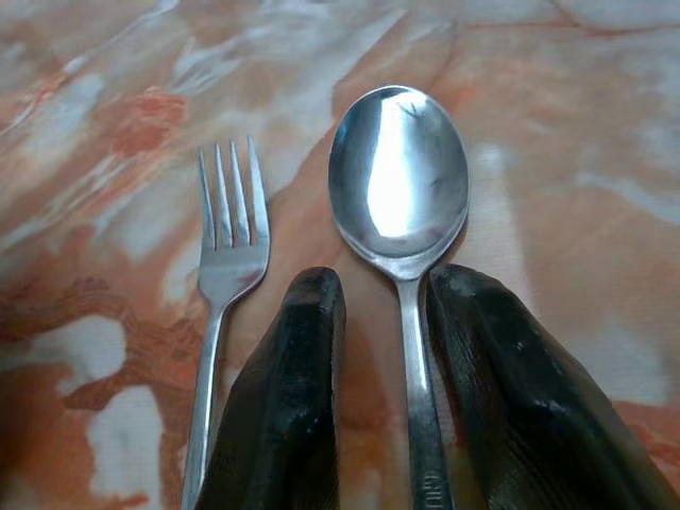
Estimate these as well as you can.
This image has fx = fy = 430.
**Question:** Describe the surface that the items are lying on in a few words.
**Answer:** Orange and white marble-patterned surface

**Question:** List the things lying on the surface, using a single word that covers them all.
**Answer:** Cutlery

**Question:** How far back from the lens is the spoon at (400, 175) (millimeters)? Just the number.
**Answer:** 130

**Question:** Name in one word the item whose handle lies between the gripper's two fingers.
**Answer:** Spoon

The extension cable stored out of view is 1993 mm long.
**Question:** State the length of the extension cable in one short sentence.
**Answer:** The extension cable is 1993 mm long.

